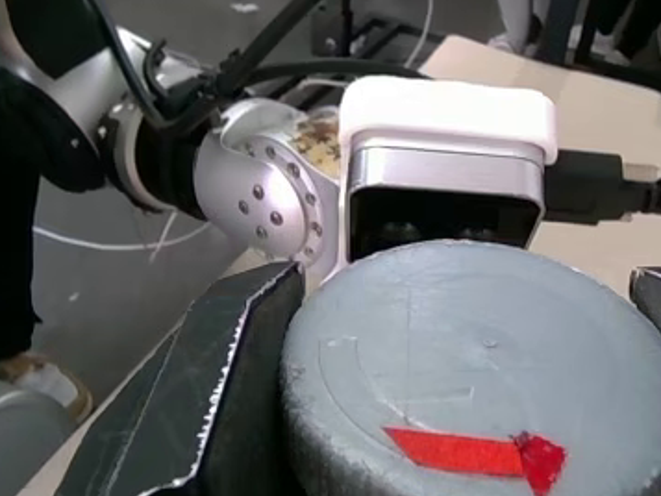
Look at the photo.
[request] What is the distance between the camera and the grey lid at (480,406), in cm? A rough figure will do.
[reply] 7 cm
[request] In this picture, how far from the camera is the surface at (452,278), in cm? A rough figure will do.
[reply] 9 cm
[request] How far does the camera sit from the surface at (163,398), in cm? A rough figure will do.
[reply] 7 cm
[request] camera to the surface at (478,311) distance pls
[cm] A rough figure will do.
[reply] 9 cm
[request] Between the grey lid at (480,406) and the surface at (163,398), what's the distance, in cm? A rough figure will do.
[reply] 3 cm
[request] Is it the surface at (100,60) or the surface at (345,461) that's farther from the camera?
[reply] The surface at (100,60)
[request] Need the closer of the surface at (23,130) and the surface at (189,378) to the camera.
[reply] The surface at (189,378)
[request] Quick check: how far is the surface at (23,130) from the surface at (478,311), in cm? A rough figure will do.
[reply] 29 cm
